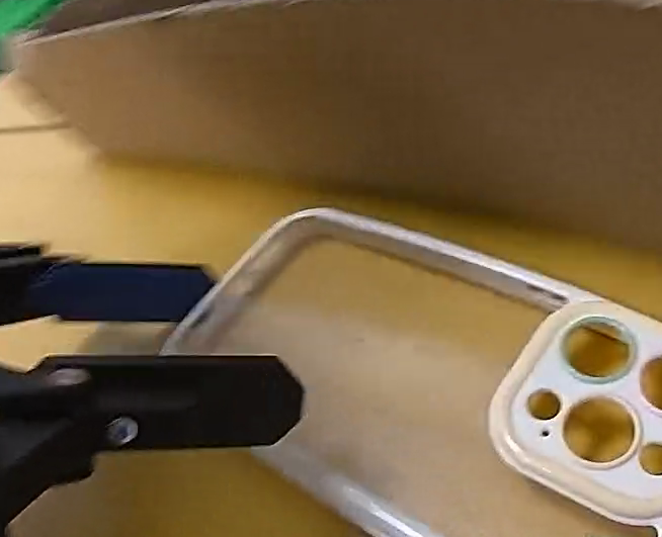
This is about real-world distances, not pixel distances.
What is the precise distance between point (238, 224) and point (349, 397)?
105 mm

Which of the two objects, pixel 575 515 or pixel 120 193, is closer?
pixel 575 515

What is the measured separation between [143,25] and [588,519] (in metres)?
0.206

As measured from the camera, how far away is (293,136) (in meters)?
0.221

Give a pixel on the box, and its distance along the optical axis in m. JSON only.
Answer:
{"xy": [616, 107], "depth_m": 0.132}

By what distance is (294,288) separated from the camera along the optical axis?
20.4cm

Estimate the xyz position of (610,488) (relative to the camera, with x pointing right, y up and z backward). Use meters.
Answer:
(0.060, -0.046, -0.118)

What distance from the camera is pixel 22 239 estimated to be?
12.65 inches

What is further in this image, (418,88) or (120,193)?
(120,193)

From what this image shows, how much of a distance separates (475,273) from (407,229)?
3.7cm

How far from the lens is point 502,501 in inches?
5.11

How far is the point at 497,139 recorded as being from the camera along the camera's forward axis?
165 mm

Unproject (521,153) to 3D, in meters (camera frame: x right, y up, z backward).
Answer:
(0.051, 0.033, -0.165)

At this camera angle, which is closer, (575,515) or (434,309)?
(575,515)

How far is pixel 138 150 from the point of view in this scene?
0.305 metres

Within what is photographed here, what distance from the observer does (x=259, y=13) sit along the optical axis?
0.170m

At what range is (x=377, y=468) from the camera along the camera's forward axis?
147 millimetres

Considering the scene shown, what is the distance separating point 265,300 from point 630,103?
128 millimetres
